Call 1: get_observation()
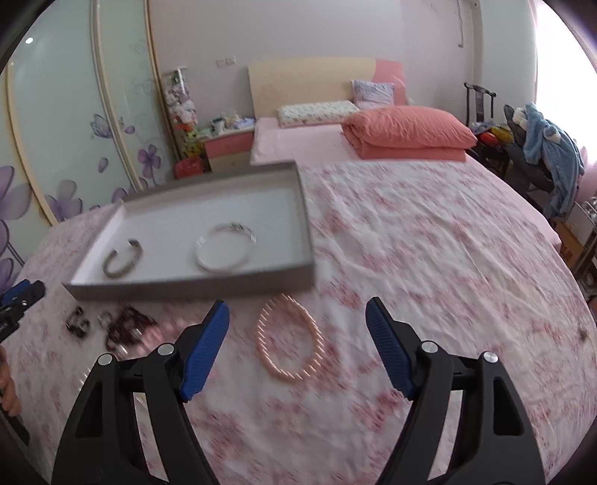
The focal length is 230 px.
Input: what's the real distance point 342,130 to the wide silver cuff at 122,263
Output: 60.9 inches.
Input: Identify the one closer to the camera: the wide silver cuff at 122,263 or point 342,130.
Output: The wide silver cuff at 122,263.
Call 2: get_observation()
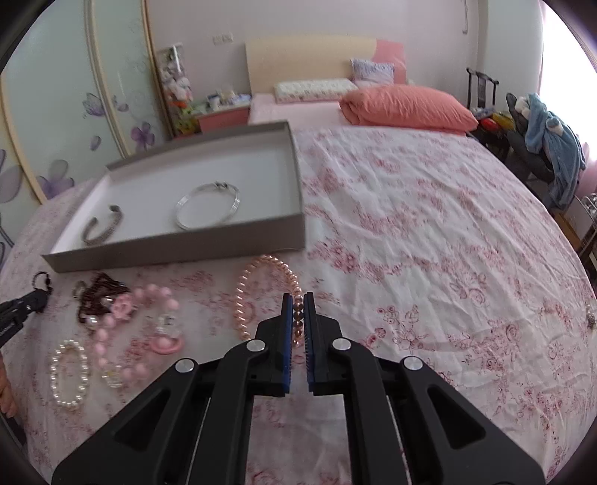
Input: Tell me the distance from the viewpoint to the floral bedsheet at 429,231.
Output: 6.9 inches.
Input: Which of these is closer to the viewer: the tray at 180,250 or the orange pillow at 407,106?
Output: The tray.
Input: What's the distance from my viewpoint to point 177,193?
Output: 9.3 inches.
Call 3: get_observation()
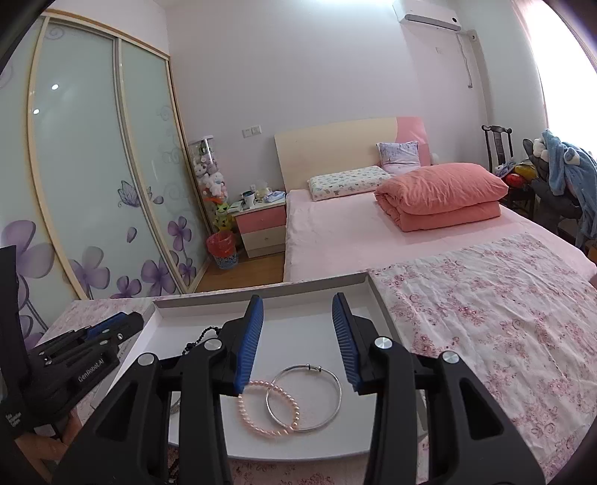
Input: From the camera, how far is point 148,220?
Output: 53.0 inches.
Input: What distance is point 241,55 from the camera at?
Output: 62.8 inches.
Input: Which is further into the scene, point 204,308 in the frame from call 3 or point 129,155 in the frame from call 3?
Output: Point 129,155 in the frame from call 3.
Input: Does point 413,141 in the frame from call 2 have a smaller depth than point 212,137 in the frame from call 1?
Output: Yes.
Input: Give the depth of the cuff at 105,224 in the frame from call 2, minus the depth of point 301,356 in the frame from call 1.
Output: 2.5 inches.
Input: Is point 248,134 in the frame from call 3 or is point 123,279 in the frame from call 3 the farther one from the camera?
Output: Point 248,134 in the frame from call 3.
